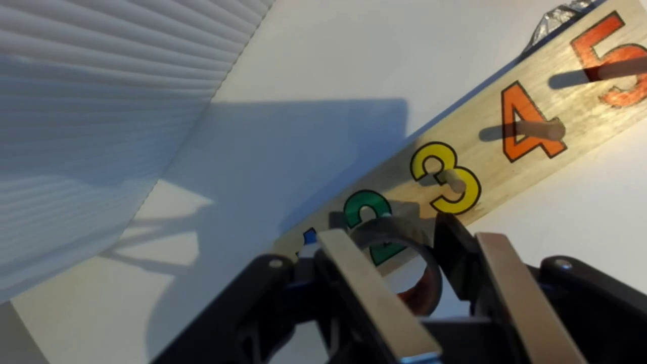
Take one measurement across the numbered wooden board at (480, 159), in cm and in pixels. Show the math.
True size ≈ 5.3 cm
Edge pixels: (449, 115), (508, 199)
Size in the image = √((508 − 449)² + (199 − 115)²) = 103 px
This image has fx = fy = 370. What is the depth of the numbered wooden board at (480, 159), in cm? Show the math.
Distance = focal length × true size / size in the image = 370 × 5.3 / 103 = 19.0 cm
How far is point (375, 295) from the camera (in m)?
0.092
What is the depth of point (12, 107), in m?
0.113
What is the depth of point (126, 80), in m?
0.146
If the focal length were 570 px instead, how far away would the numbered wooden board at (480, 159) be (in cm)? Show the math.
Distance = focal length × true size / size in the image = 570 × 5.3 / 103 = 29.3 cm
